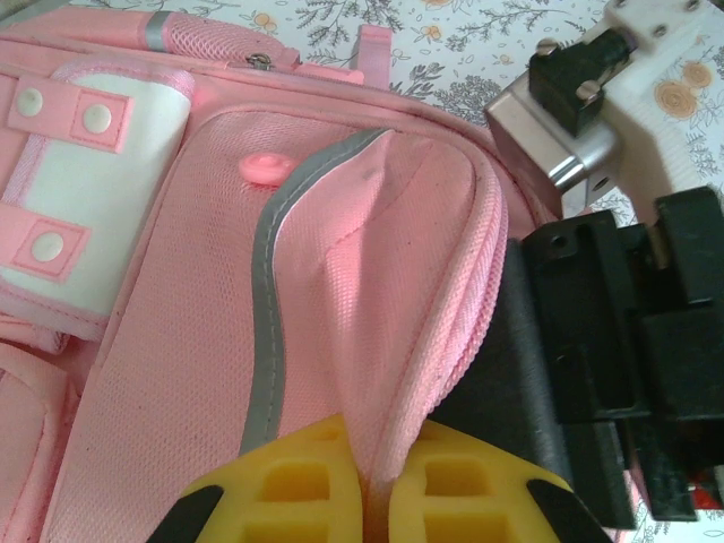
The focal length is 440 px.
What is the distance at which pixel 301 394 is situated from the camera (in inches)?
4.29

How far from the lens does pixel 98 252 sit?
0.586 feet

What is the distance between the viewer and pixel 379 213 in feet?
0.359

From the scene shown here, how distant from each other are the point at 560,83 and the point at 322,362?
3.93 inches

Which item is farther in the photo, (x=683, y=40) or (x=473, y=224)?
(x=683, y=40)

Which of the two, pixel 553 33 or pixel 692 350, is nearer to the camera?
pixel 692 350

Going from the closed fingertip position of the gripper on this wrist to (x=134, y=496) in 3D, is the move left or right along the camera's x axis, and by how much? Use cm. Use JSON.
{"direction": "left", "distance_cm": 6.5}

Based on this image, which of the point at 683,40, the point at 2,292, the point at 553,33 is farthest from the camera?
the point at 553,33

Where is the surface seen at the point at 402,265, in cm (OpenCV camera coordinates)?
(0.8, -0.2, 9.6)

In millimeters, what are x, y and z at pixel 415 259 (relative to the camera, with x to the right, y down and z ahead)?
(11, -3, 95)

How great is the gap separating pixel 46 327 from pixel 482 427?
0.561ft

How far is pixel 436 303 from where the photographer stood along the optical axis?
3.25 inches

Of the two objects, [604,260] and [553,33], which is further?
[553,33]

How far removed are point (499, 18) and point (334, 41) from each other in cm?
15.3

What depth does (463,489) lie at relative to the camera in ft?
0.235

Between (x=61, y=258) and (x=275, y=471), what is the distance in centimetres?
15.7

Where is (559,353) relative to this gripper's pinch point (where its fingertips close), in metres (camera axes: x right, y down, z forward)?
(0.042, -0.016, 0.005)

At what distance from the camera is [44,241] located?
177 mm

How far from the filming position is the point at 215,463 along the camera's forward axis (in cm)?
11.4

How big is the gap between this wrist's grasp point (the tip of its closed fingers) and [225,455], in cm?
4.5

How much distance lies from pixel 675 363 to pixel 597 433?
0.071ft

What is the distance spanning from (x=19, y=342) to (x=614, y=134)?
0.220m

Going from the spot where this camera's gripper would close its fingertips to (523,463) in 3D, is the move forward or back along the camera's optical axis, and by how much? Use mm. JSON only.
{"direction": "back", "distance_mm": 25}

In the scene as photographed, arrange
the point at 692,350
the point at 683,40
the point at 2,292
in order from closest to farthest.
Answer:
the point at 692,350, the point at 683,40, the point at 2,292

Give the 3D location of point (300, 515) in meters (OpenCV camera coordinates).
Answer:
(-0.009, 0.032, 0.058)

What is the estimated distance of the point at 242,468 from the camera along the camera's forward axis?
0.224 ft

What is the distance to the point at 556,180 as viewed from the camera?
119 millimetres
